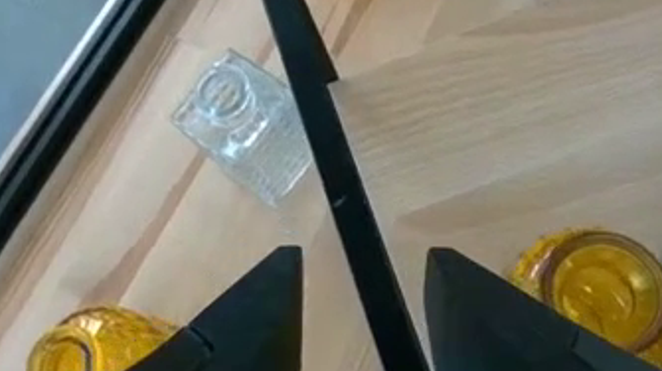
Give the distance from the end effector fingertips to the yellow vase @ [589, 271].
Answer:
approx. 4.1 inches
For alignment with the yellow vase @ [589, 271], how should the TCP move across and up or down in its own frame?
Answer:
right 2.7 inches / down 1.4 inches
